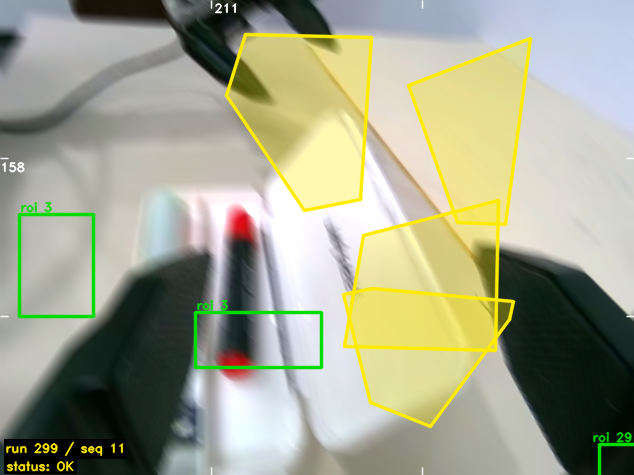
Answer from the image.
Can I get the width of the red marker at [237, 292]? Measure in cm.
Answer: 1.6cm
